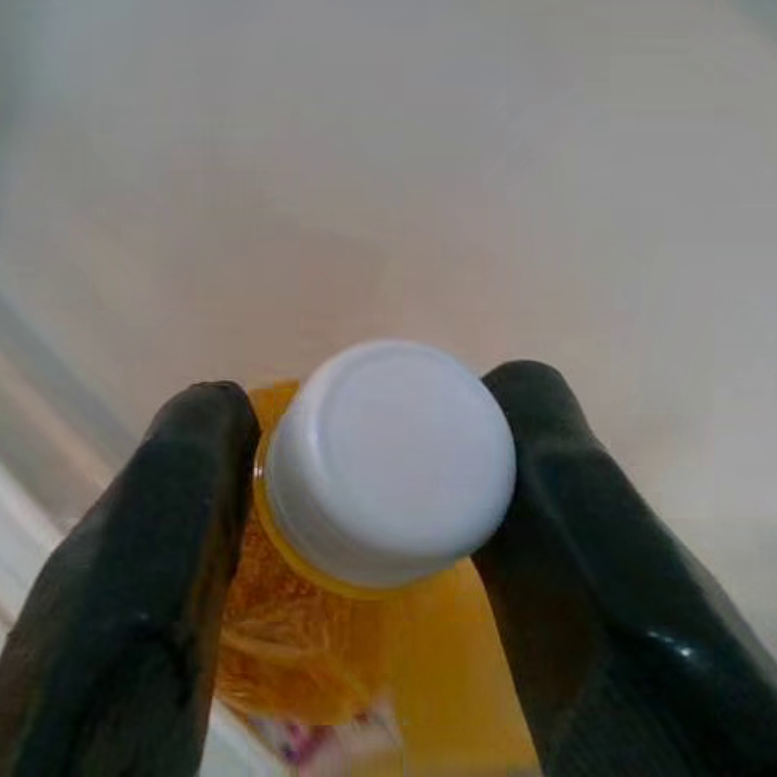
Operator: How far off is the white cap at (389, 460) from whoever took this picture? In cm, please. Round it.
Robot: approximately 7 centimetres
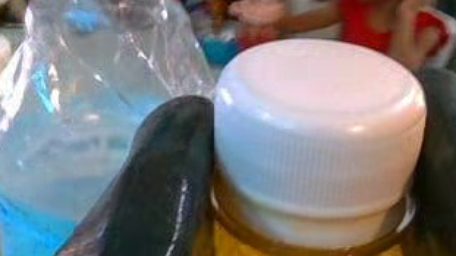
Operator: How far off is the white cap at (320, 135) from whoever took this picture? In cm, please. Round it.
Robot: approximately 7 centimetres
